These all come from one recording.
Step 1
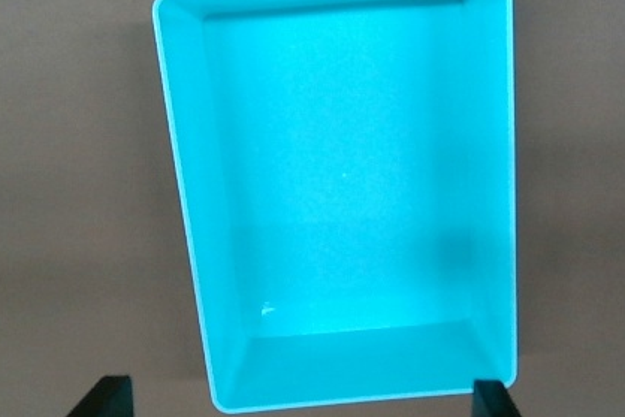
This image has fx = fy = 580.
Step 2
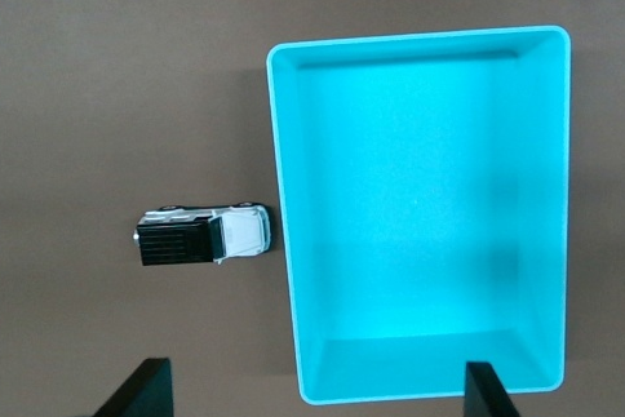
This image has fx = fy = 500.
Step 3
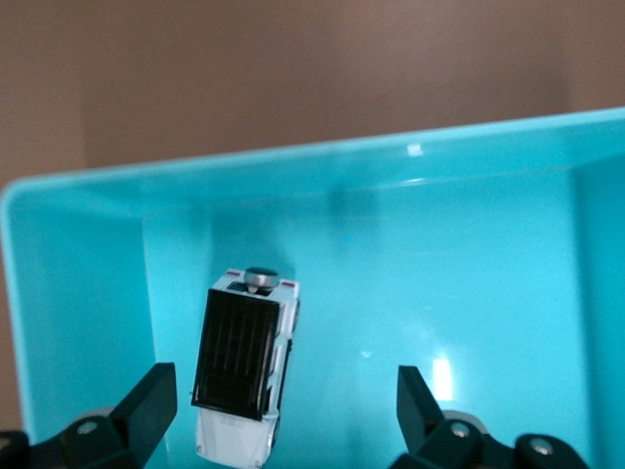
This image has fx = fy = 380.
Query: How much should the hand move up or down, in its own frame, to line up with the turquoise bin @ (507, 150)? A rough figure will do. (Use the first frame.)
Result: Up by 6 centimeters.
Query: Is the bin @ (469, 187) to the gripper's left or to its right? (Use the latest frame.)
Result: Right.
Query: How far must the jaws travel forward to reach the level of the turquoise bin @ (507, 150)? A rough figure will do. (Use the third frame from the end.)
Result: Roughly 21 centimeters.
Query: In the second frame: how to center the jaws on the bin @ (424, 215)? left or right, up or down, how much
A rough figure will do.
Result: Right by 8 centimeters, up by 0 centimeters.
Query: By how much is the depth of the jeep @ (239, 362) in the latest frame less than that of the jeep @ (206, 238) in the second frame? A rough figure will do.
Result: 22 centimeters.
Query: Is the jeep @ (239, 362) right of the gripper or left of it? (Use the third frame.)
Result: Left.
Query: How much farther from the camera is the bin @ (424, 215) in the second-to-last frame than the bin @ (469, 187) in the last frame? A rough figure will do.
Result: 24 centimeters.
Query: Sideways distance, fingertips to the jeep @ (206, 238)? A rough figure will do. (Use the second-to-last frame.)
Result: Left by 11 centimeters.
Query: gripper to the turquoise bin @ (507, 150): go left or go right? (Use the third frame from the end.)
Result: Right.
